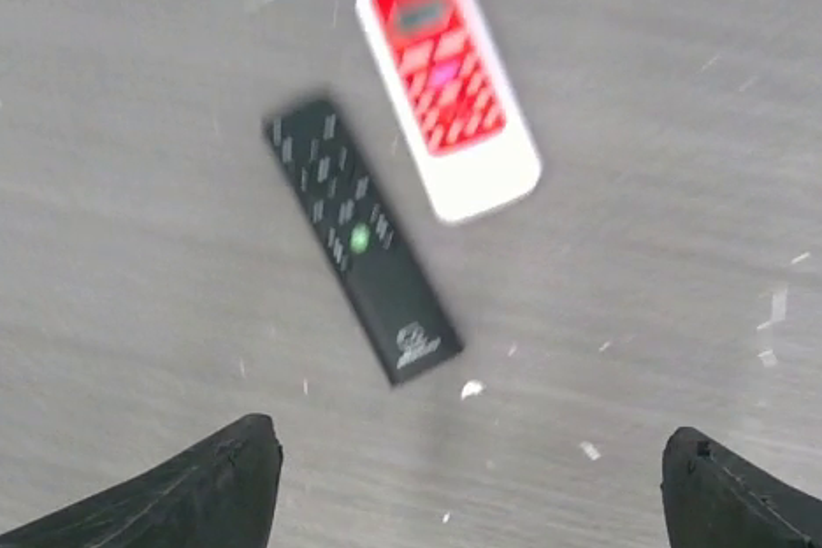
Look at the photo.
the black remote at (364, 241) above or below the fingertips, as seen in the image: above
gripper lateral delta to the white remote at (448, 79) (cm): left: 1.4
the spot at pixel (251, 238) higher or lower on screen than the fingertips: higher
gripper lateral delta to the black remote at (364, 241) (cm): left: 5.5
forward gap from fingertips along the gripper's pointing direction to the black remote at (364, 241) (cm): 19.6
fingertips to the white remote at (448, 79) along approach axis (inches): 10.1
